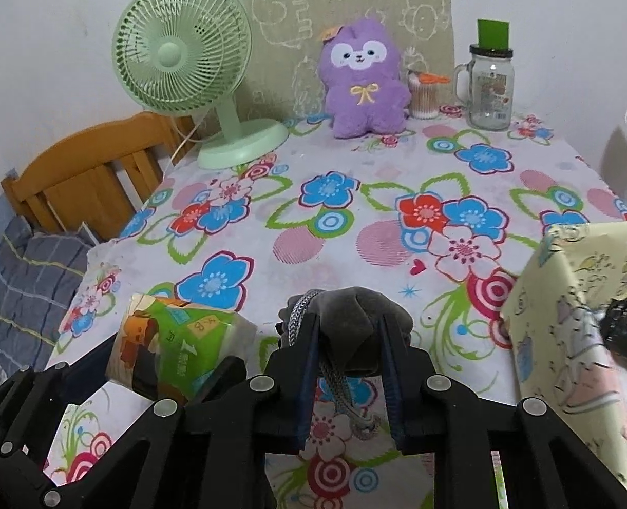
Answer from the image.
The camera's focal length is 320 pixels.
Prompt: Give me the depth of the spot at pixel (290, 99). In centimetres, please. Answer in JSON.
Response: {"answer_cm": 57.8}

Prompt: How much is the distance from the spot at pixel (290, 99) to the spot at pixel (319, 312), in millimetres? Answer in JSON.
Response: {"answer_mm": 566}

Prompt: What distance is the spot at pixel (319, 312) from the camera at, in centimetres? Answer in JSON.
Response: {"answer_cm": 12.1}

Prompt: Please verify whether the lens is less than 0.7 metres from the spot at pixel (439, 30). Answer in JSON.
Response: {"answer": true}

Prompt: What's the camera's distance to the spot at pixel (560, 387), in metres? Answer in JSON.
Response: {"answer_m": 0.103}

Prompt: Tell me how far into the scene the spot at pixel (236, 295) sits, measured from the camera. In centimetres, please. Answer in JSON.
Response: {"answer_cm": 28.5}

